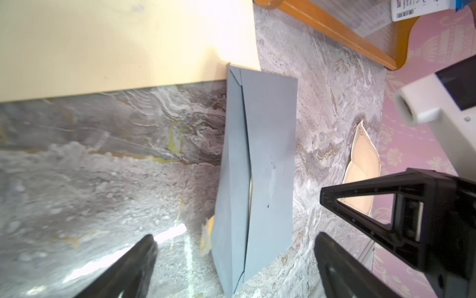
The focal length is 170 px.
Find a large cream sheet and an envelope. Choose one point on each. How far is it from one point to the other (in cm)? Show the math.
Large cream sheet: at (76, 47), depth ≈ 9.1 cm
Envelope: at (252, 232), depth ≈ 19.4 cm
Difference across the image ≈ 17.9 cm
Depth difference = 19.4 − 9.1 = 10.3 cm
Total distance = √(difference across the image² + depth difference²) = √(17.9² + 10.3²) = 20.7 cm
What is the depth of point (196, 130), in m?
0.139
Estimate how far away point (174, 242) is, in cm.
13.8
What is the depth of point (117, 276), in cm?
6.6
